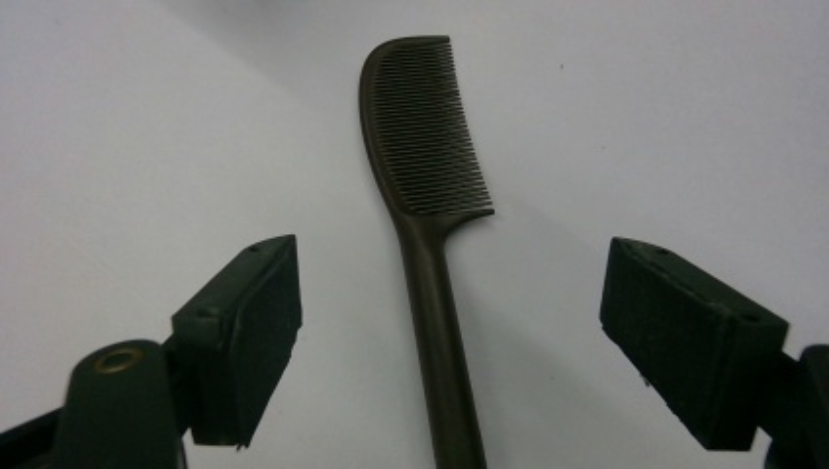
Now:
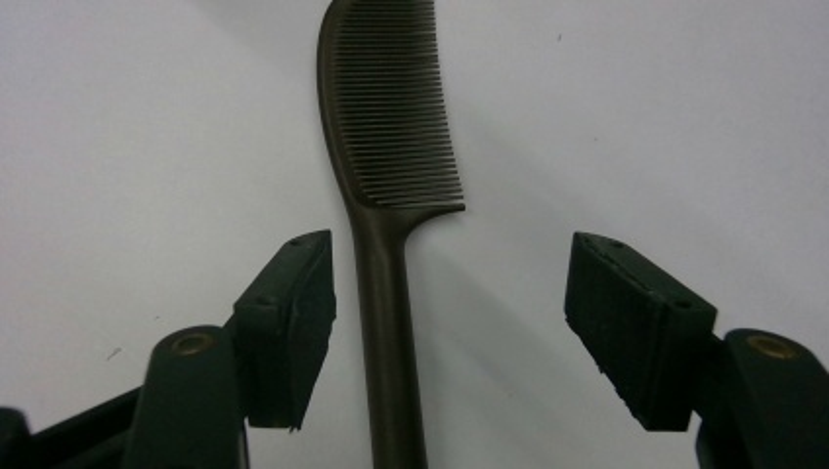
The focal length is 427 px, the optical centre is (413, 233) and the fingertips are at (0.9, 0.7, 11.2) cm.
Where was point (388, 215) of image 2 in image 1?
[427, 222]
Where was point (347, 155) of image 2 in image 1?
[387, 171]
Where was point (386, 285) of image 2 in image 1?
[431, 282]
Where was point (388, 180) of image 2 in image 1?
[424, 191]
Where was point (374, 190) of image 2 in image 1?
[413, 200]
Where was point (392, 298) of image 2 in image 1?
[438, 297]
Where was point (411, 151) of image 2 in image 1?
[443, 167]
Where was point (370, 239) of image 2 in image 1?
[414, 244]
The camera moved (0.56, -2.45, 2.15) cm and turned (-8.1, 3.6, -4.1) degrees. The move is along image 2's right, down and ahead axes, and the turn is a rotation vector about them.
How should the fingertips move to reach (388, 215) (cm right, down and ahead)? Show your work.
Match in image 1: (427, 222)
Lens distortion: small
Corrected for the turn = (427, 222) rotated by (8.1, -3.6, 4.1) degrees = (403, 161)
Parallax in y = 161 - 215 = -54 px
Pixels from centre = 161 - 233 = -72 px
Depth = (focal length * move down - pixels from centre * move ahead) / parallax = (427 * (-2.45) - (-72) * 2.15) / (-54) = (-1046.15 - (-154.8)) / (-54) = -891.35 / (-54) = 16.5 cm
Right of the camera = (x - centre x) * depth / focal length = (388 - 413) * 16.5 / 427 = -1.0 cm
Down from the camera = (y - centre y) * depth / focal length = (215 - 233) * 16.5 / 427 = -0.7 cm
Offset = (right, down, depth) - fingertips = (-1.0, -0.7, 16.5) - (0.9, 0.7, 11.2) = (-1.9, -1.4, 5.3) cm
Between the fingers? no
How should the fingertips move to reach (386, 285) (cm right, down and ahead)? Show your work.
Match in image 1: (431, 282)
Lens distortion: small
Corrected for the turn = (431, 282) rotated by (8.1, -3.6, 4.1) degrees = (403, 222)
Parallax in y = 222 - 285 = -63 px
Pixels from centre = 222 - 233 = -11 px
Depth = (focal length * move down - pixels from centre * move ahead) / parallax = (427 * (-2.45) - (-11) * 2.15) / (-63) = (-1046.15 - (-23.65)) / (-63) = -1022.5 / (-63) = 16.2 cm
Right of the camera = (x - centre x) * depth / focal length = (386 - 413) * 16.2 / 427 = -1.0 cm
Down from the camera = (y - centre y) * depth / focal length = (285 - 233) * 16.2 / 427 = 2.0 cm
Offset = (right, down, depth) - fingertips = (-1.0, 2.0, 16.2) - (0.9, 0.7, 11.2) = (-1.9, 1.3, 5.0) cm
Between the fingers? no
